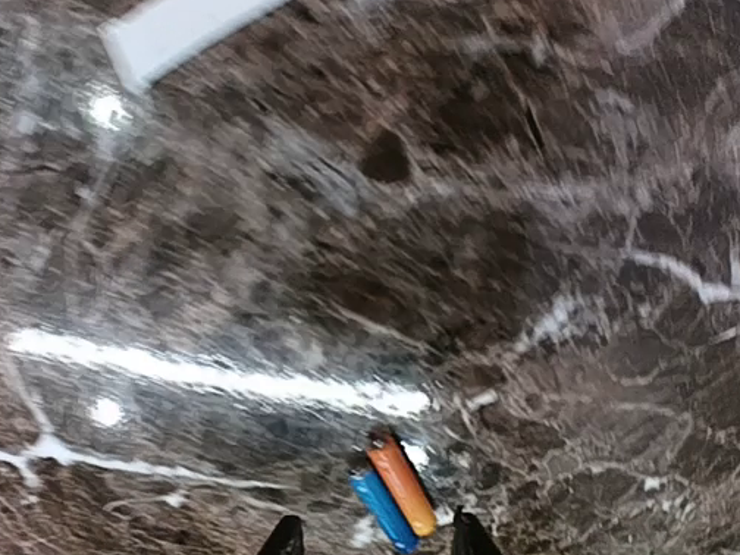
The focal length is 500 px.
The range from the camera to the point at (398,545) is one hundred seventy-two millimetres.
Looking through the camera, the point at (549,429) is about one hundred seventy-three millimetres away.
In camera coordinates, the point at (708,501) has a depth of one hundred eighty-four millimetres.
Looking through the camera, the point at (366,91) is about one hundred forty-nine millimetres away.
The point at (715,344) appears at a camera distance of one hundred sixty-seven millimetres.
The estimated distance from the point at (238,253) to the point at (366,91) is sixty-five millimetres.
